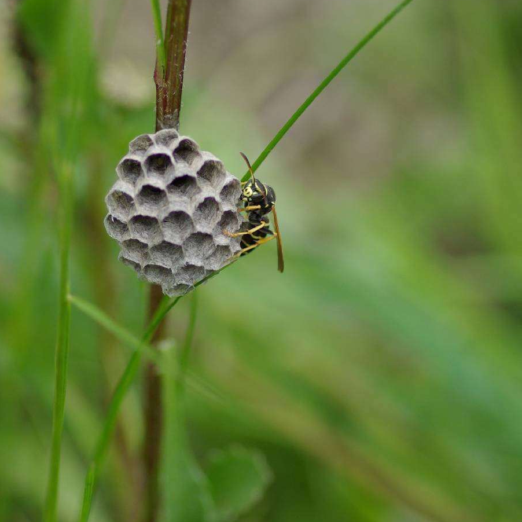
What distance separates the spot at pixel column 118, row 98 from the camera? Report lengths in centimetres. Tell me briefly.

The depth is 31.1 cm.

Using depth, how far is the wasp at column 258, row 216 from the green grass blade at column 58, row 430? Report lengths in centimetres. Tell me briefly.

Just about 4.9 cm.

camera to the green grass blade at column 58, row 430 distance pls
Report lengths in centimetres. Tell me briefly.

About 22.9 cm.

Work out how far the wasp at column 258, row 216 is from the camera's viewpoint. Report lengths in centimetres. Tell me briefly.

Close to 22.8 cm.

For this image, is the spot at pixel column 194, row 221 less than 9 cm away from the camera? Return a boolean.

false

